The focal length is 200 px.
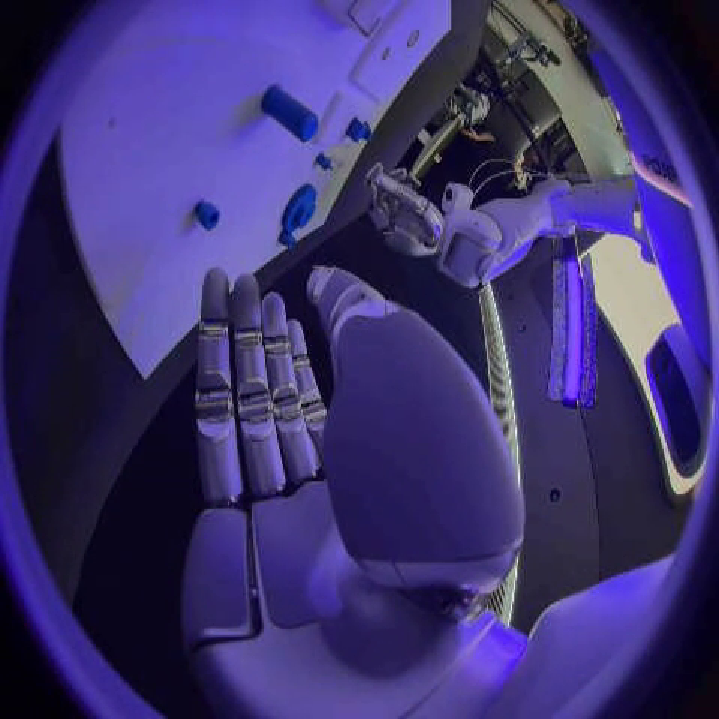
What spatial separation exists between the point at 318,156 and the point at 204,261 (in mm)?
162

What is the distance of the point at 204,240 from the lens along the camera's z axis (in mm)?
131

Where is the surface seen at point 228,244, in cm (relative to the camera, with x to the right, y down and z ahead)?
(-12.8, -9.2, 16.9)

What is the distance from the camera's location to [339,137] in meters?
0.194

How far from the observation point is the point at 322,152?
7.73 inches

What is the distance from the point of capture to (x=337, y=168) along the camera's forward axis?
26.7 centimetres

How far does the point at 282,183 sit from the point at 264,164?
5.0cm

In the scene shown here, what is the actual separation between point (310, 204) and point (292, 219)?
0.030 metres

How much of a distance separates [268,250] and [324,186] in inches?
4.74

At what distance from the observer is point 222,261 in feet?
0.585

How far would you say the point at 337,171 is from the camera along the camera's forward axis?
27.6 cm

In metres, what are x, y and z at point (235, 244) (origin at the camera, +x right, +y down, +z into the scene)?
(-0.128, -0.097, 0.182)

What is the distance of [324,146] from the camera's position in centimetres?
18.7

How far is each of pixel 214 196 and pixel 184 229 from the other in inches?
1.14

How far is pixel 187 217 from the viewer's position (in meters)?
0.098

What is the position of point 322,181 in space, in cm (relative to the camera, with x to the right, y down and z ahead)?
(-4.9, -21.2, 26.0)

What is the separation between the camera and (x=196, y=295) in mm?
171
